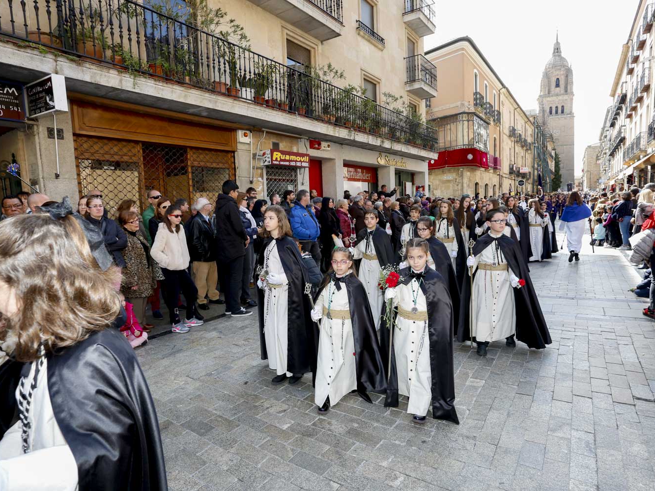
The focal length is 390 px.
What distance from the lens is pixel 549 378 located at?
420cm

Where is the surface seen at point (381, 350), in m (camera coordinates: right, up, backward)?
(0.55, -1.07, -3.95)

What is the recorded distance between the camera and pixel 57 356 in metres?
1.31

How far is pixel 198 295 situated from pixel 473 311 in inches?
196

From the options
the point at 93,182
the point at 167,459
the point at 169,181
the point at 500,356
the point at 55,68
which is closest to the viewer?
the point at 167,459

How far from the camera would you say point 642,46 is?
26.4 m

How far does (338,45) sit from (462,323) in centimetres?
1194

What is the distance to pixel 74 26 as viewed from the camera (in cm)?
653

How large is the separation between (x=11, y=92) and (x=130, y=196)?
2485mm

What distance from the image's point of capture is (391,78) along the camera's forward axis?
55.8 feet

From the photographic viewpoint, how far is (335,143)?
1332cm

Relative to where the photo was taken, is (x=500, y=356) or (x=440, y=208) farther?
(x=440, y=208)

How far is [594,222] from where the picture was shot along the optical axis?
16.2m

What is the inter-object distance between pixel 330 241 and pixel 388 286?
18.9 ft

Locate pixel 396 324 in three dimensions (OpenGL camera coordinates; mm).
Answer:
(666, -763, -3726)

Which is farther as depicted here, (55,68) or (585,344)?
(55,68)

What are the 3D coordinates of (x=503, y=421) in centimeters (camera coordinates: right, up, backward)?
(156, -155, -340)

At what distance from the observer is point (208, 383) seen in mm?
4340

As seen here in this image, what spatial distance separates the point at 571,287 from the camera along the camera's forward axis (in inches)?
327

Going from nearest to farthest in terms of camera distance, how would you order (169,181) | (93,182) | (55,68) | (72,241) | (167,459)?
(72,241) < (167,459) < (55,68) < (93,182) < (169,181)

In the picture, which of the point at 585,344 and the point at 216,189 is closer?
the point at 585,344

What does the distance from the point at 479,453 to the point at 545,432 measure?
0.68 metres

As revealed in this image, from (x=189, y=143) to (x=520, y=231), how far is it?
8.70 meters
